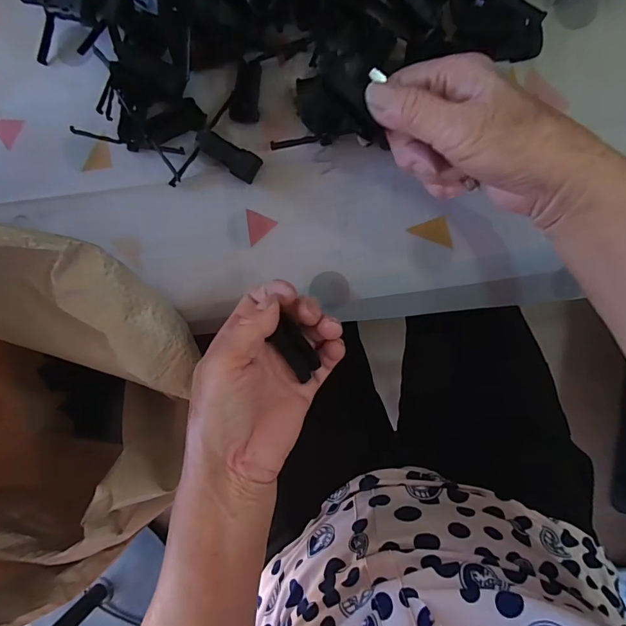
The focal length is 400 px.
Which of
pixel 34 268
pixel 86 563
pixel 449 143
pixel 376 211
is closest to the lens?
pixel 449 143

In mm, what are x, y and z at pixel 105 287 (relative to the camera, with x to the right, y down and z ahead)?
(-135, -16, 259)

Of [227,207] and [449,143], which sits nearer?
[449,143]

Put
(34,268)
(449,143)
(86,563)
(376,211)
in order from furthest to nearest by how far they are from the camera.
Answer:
(86,563), (376,211), (34,268), (449,143)

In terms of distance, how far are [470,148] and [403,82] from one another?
6.4 cm

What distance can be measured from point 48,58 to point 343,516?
456 mm

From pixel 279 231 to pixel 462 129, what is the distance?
149 mm

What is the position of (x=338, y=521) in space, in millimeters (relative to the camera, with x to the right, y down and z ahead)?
(23, 187, 356)

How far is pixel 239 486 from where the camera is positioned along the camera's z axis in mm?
232

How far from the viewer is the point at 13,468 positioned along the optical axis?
55.8 centimetres

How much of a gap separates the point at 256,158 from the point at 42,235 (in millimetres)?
154

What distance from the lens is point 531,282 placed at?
0.318m

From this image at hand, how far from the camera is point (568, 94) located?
31.1 cm

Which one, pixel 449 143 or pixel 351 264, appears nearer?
pixel 449 143

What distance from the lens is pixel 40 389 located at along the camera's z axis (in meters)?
0.631

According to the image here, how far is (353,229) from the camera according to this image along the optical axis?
31.2 cm

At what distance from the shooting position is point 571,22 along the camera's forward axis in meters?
0.311

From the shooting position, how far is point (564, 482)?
0.409 metres

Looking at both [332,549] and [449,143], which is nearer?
[449,143]

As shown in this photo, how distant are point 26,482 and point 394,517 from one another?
1.786ft

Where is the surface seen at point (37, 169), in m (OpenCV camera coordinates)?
(-0.221, -0.114, 0.322)

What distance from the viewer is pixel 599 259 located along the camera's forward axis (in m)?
0.230

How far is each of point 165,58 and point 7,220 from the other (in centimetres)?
17.7
